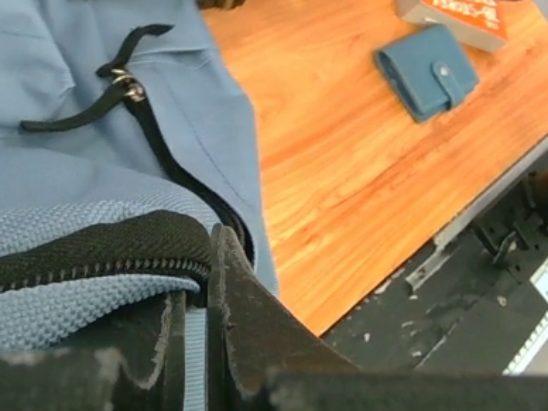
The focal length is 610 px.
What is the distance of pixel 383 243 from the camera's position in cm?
51.3

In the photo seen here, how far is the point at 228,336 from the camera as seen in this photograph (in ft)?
0.27

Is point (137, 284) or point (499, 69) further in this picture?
point (499, 69)

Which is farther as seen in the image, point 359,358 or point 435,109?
point 435,109

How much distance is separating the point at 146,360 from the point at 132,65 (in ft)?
0.73

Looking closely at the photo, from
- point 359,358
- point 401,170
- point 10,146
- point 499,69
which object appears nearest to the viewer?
point 10,146

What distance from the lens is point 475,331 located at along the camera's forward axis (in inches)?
20.74

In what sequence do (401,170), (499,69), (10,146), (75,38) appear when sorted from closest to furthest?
(10,146) < (75,38) < (401,170) < (499,69)

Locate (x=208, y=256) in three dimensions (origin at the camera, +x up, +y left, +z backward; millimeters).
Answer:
(-10, 13, -119)

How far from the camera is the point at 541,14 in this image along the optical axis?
0.78 meters

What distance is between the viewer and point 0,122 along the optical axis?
0.749ft

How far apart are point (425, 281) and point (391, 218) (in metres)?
0.06

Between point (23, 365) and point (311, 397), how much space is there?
0.61 inches

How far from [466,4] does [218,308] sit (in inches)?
25.30

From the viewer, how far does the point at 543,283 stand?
0.59m

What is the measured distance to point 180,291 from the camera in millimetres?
101

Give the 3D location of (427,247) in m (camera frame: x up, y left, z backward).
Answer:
(-0.035, -0.127, -0.537)

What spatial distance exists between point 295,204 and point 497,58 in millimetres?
358

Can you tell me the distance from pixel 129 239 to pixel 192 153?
0.16 meters

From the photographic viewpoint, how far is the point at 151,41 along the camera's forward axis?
284 mm

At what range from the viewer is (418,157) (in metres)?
0.57

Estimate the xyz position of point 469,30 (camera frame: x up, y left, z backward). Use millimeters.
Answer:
(184, -202, -653)
